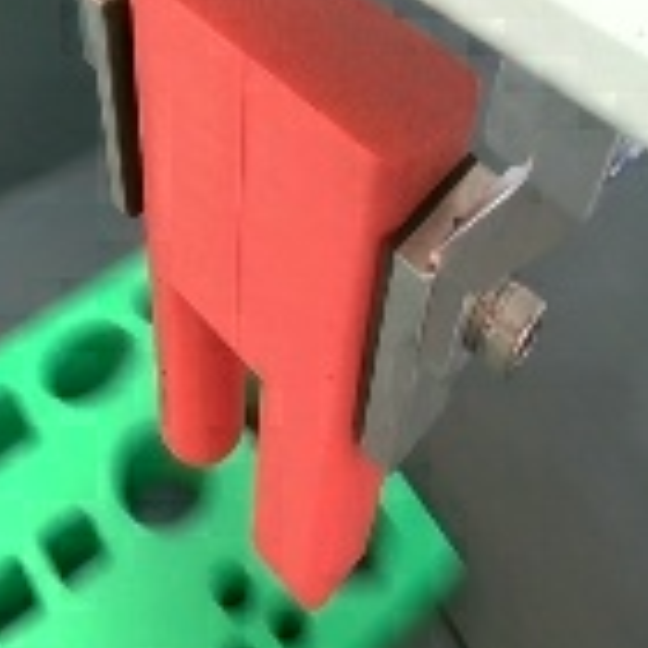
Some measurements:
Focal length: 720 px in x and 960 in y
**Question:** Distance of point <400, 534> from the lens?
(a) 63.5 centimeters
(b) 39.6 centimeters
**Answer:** b

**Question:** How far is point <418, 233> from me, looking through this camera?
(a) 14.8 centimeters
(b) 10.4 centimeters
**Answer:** b

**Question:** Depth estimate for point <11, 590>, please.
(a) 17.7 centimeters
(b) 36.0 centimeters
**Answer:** b

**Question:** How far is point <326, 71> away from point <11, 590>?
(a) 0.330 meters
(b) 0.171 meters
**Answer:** a

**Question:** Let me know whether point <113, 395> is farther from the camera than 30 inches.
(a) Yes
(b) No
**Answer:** b

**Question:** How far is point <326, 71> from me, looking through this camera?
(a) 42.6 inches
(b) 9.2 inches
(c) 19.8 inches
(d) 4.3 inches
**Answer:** d

